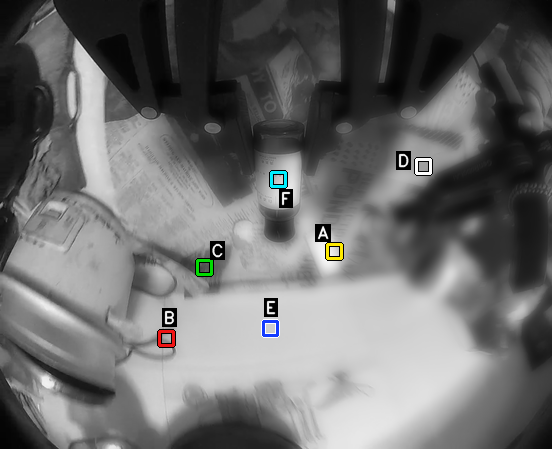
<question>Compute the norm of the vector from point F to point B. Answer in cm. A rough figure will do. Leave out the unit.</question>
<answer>41</answer>
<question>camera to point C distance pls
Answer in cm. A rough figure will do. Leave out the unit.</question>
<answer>41</answer>
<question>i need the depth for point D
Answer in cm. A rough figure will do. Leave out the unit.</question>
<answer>35</answer>
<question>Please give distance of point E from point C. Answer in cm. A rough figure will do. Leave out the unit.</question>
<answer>19</answer>
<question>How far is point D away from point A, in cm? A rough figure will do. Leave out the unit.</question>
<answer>27</answer>
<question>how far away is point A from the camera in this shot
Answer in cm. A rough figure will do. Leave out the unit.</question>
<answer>44</answer>
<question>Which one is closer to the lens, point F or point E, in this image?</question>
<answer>point F</answer>
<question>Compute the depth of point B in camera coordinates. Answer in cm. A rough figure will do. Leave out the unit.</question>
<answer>33</answer>
